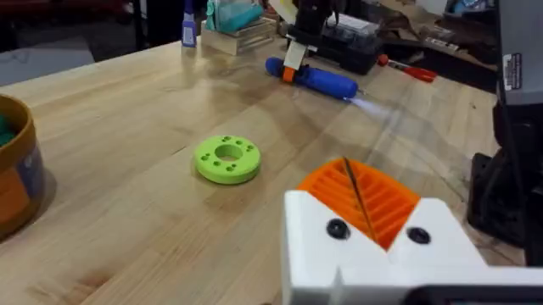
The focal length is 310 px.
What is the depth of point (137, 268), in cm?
29.2
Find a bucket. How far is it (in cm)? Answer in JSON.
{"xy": [21, 164], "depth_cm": 27.6}
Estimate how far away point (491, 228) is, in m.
0.401
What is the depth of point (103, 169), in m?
0.390
